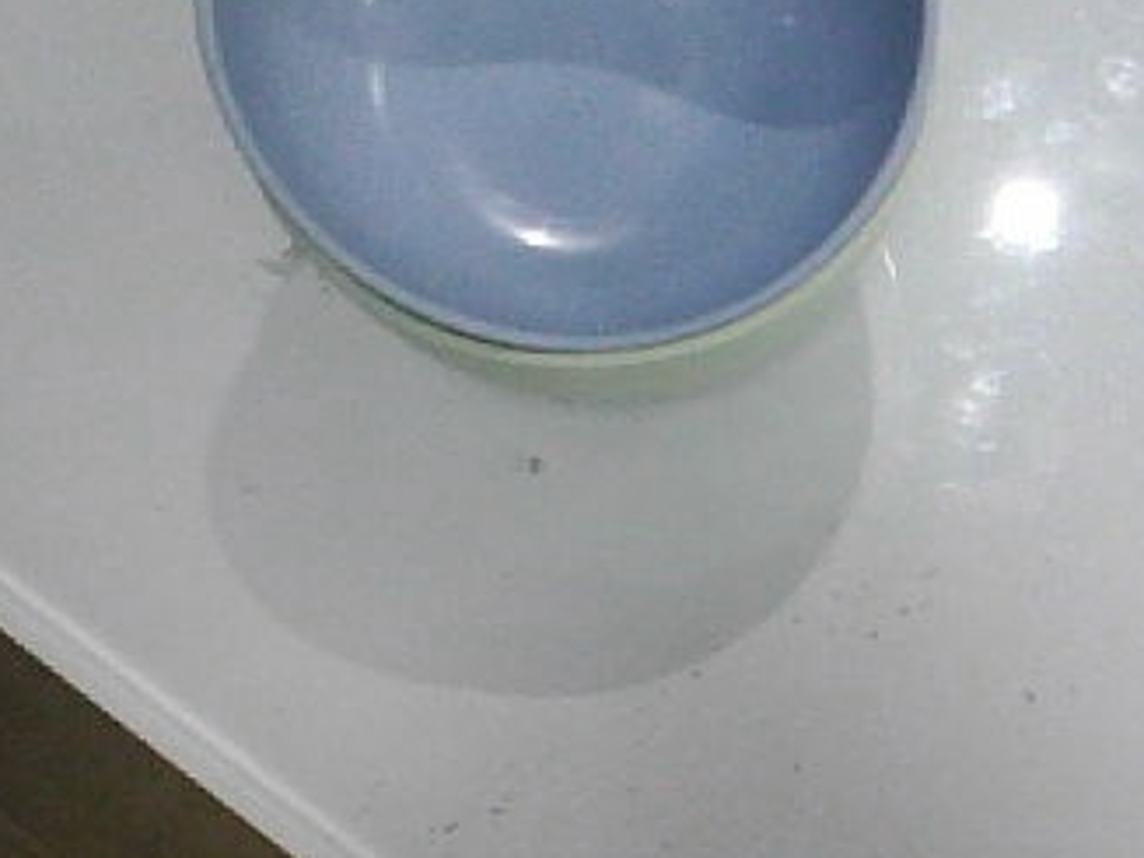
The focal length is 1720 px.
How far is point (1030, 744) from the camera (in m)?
0.358
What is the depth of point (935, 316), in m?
0.391
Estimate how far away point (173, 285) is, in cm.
38.7
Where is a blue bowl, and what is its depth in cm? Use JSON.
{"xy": [568, 75], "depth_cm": 39.1}
